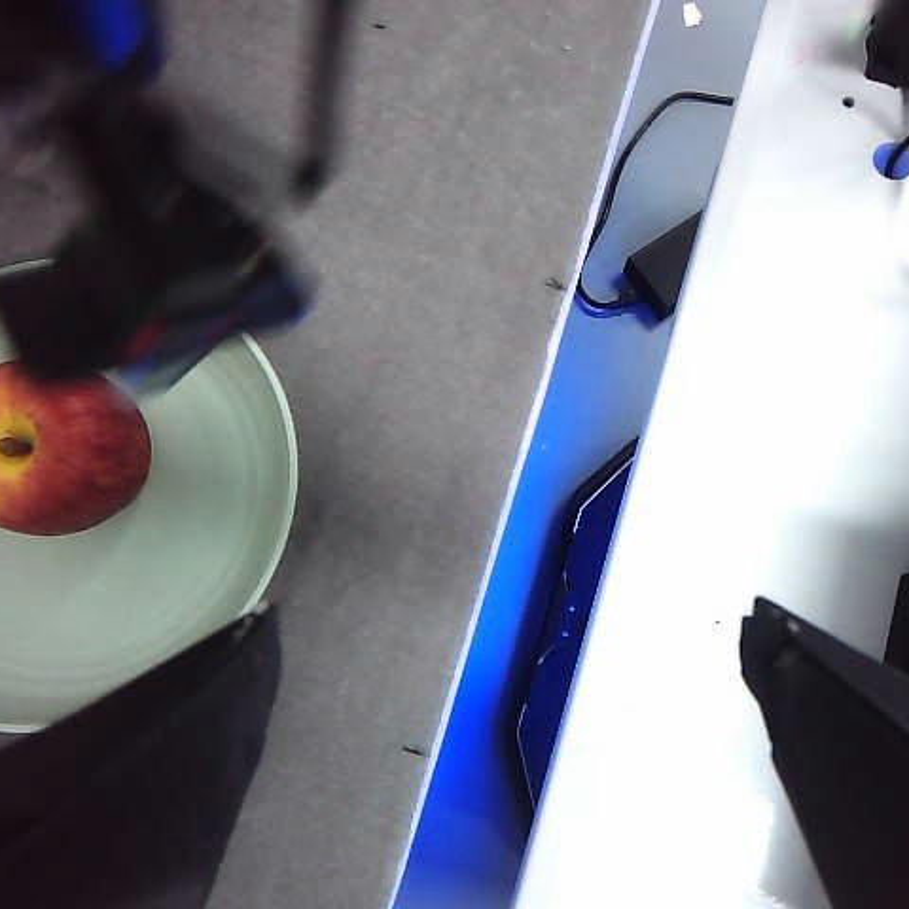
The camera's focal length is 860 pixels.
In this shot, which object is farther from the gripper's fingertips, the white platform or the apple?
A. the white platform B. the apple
A

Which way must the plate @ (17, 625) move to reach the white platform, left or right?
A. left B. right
B

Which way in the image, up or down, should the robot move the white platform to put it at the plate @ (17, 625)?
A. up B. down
B

